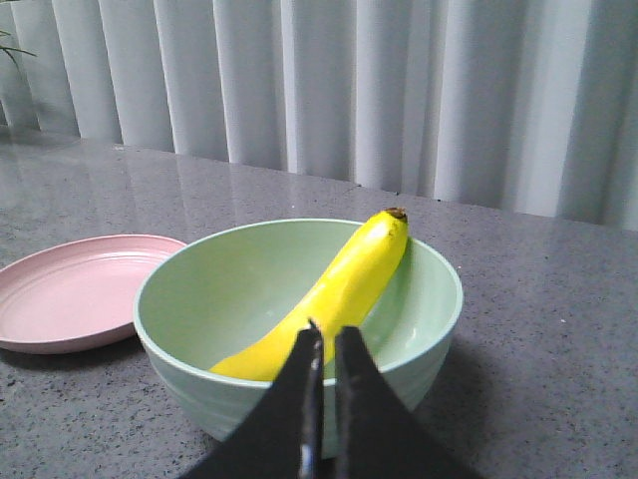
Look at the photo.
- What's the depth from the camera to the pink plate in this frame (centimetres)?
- 46.7 centimeters
